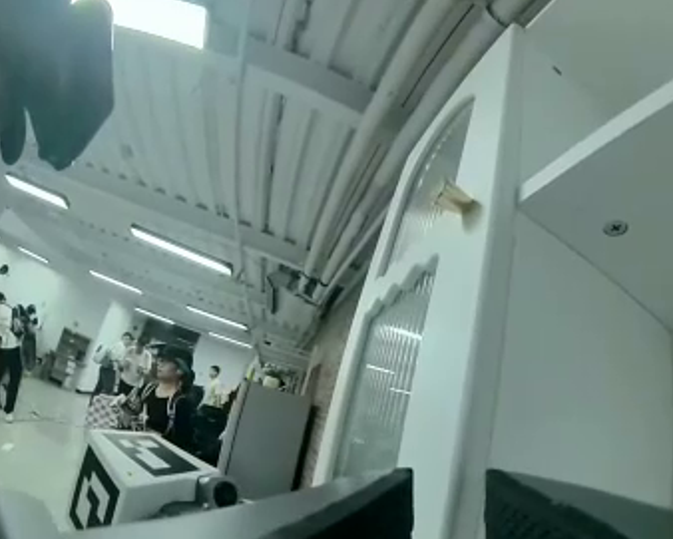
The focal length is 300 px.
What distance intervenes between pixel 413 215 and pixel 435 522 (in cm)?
34.2

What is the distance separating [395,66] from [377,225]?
0.924 m

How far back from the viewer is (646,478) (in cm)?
10.5

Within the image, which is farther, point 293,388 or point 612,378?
point 293,388

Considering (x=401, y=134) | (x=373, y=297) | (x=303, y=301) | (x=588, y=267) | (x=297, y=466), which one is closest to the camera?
(x=588, y=267)

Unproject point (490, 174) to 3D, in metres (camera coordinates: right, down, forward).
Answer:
(0.092, -0.064, 0.171)

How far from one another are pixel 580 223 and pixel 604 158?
1.87 inches

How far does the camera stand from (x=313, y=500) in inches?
2.71

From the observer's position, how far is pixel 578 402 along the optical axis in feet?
0.387

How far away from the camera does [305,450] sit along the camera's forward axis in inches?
82.23

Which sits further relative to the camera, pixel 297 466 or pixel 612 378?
pixel 297 466

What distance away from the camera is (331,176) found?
2.180 m

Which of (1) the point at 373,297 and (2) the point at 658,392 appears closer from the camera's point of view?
(2) the point at 658,392

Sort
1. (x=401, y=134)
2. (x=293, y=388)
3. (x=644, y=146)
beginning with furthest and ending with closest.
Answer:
(x=293, y=388), (x=401, y=134), (x=644, y=146)

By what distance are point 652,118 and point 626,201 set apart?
5.2cm

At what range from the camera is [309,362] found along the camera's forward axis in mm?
2938

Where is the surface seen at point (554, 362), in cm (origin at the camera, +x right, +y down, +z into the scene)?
(11.2, 4.8, 12.4)

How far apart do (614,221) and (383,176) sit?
1.375 meters

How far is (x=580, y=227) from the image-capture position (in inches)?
5.58

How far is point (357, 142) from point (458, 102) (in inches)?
39.03

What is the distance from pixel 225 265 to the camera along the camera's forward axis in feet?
10.630

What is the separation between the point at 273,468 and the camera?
1.949 meters

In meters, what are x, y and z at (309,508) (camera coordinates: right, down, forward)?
(-0.011, 0.059, 0.064)
